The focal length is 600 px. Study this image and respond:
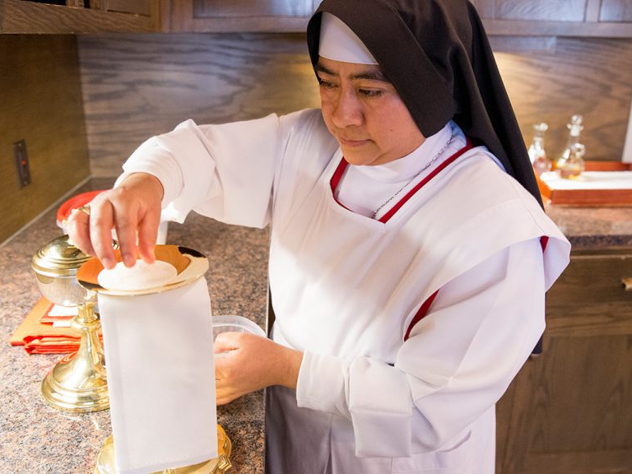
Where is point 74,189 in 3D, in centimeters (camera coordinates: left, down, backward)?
(86, -17, -212)

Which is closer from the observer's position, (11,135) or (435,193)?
(435,193)

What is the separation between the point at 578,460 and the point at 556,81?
1.37 m

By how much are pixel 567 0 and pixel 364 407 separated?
154 cm

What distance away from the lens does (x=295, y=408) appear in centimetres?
114

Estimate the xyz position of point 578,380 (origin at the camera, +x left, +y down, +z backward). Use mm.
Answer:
(-836, 458, -1925)

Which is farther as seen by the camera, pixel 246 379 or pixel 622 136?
pixel 622 136

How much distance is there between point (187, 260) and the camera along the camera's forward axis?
2.37ft

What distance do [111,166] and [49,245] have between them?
1.44 m

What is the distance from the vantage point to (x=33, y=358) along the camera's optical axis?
1.07 metres

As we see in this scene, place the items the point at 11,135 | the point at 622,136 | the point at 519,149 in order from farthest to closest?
the point at 622,136, the point at 11,135, the point at 519,149

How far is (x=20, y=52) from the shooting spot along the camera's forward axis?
166 cm

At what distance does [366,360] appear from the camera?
3.15 feet

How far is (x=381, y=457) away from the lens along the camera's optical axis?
95 centimetres

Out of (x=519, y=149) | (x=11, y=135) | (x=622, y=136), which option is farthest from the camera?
(x=622, y=136)

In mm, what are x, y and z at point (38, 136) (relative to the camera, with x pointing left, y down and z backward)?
(841, -305, -1802)

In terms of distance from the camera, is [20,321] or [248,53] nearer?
[20,321]

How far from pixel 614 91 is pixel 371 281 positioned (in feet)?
5.81

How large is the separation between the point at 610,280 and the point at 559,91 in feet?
2.77

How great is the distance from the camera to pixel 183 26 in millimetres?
1761

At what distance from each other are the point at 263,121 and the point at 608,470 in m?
1.74

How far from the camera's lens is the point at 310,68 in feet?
7.18

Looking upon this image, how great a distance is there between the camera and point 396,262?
102 cm
